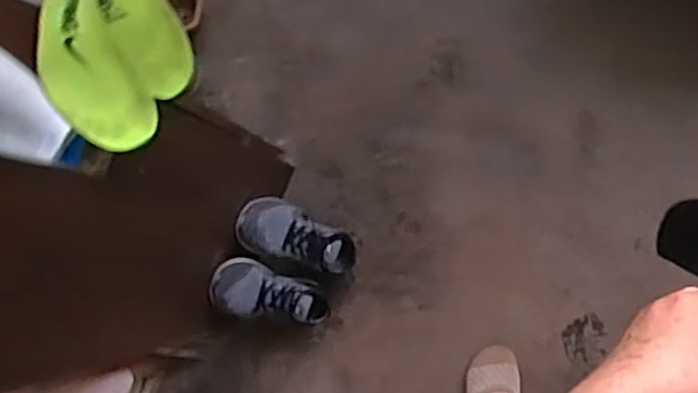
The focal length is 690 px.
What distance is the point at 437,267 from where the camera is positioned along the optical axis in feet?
4.431

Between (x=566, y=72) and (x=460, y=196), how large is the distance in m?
0.321

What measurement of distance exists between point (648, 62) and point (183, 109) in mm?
877

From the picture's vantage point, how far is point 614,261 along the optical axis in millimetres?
1274

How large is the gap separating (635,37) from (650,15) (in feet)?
0.165

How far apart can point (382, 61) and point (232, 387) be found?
2.361 feet

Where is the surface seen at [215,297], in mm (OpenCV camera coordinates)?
(-222, 168, 1171)

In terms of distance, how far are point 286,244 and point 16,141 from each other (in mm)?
571

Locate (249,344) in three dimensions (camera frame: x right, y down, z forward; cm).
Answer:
(-19.5, 29.0, 136.9)

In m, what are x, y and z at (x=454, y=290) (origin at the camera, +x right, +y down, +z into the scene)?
(0.207, 0.184, 1.345)

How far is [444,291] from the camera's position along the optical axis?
1.347 m

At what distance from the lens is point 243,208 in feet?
3.952

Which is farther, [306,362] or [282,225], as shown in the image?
[306,362]

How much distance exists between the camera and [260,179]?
1.217 m

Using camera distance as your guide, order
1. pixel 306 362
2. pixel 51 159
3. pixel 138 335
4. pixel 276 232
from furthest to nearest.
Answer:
pixel 306 362, pixel 276 232, pixel 138 335, pixel 51 159

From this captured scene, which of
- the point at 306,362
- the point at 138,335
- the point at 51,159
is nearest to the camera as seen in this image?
the point at 51,159

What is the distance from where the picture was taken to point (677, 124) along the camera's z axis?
1268 mm

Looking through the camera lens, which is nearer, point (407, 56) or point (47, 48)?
point (47, 48)

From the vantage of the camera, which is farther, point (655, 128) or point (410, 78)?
point (410, 78)

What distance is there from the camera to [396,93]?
1405 millimetres

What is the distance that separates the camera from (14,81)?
72.9 cm

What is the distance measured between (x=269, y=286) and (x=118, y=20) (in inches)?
24.00

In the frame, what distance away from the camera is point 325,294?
132.1 cm
